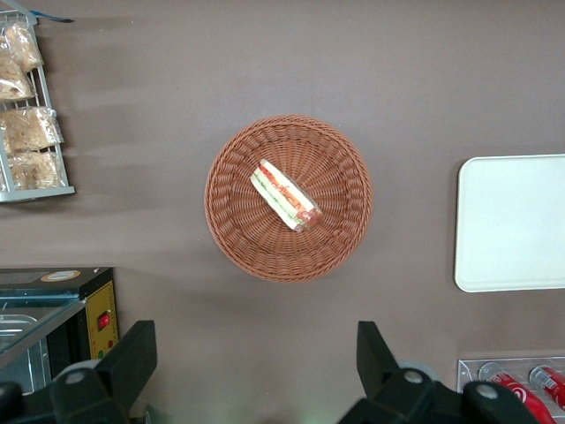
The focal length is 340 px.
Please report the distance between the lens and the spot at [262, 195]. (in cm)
Looks like 57.8 cm.
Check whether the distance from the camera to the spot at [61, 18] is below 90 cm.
yes
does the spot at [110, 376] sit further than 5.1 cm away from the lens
yes
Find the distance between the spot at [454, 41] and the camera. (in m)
That's 0.593 m.
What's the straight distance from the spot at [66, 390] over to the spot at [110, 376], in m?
Around 0.016 m, point to point.
